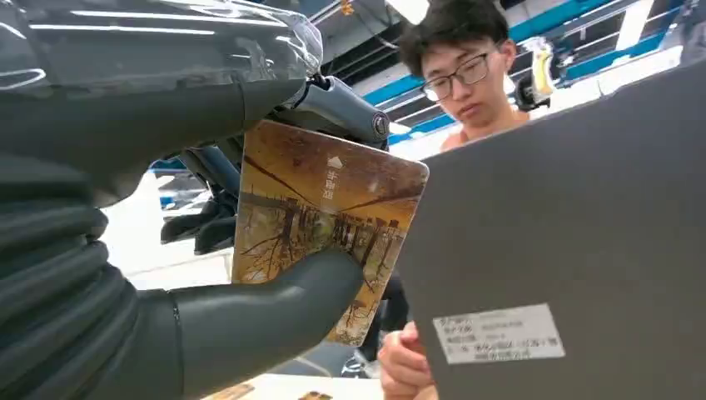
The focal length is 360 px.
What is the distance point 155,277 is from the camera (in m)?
0.574

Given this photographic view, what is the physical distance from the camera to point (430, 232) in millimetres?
212

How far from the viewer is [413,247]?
0.721 feet
